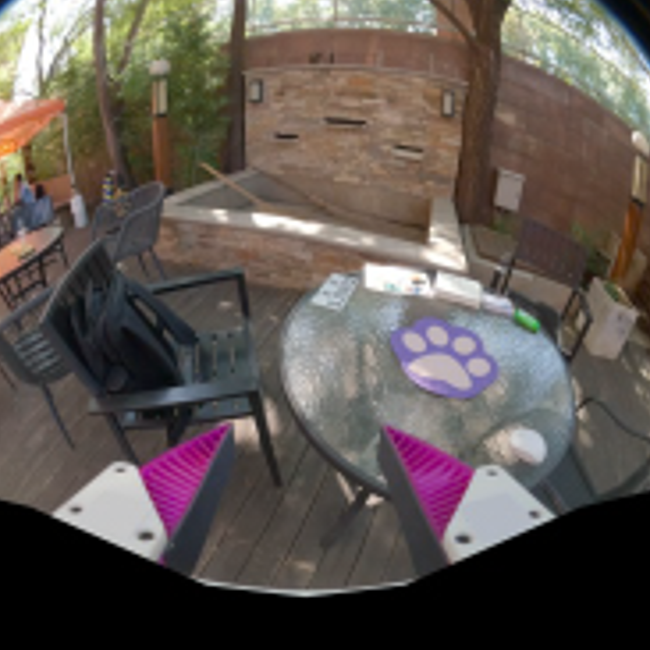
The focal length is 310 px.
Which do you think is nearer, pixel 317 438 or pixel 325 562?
pixel 317 438

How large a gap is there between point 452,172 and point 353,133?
119.2 centimetres

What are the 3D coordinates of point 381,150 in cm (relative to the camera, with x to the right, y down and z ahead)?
(66.1, -192.7, 304.0)

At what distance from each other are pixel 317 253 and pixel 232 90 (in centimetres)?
287.0

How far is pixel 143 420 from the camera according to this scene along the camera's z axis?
817mm

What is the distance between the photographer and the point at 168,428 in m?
0.808

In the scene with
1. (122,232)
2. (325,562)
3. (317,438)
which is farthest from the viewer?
(122,232)

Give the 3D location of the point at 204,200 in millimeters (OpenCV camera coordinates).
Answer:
(-1197, -1244, 2769)

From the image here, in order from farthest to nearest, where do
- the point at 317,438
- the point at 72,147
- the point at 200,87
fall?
1. the point at 72,147
2. the point at 200,87
3. the point at 317,438

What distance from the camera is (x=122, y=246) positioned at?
156.3cm

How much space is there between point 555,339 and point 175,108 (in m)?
4.012

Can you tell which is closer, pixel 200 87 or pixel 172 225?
pixel 172 225

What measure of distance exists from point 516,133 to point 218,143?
3555 millimetres

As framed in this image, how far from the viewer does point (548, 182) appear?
2.671m

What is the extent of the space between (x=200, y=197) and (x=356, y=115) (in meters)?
1.926

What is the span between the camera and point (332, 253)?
1.908 metres

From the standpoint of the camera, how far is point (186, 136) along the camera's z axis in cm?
285.8

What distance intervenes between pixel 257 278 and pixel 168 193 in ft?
6.792

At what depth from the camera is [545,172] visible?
8.592 ft

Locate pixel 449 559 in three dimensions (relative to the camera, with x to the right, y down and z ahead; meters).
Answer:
(0.041, 0.076, 0.071)

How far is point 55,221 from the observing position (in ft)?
6.236

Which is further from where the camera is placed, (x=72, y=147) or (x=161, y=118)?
(x=72, y=147)

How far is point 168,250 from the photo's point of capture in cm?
239.0
